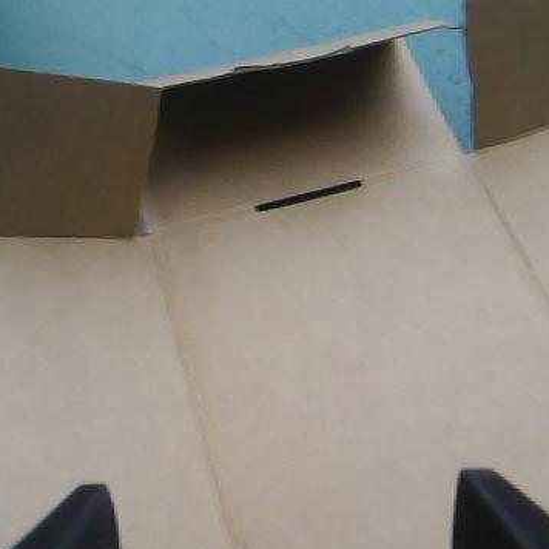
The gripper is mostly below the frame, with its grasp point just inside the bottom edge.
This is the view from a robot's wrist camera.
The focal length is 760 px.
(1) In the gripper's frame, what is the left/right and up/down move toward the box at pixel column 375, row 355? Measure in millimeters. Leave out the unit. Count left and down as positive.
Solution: [-48, 67]
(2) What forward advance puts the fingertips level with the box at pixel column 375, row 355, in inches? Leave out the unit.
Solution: 9.2
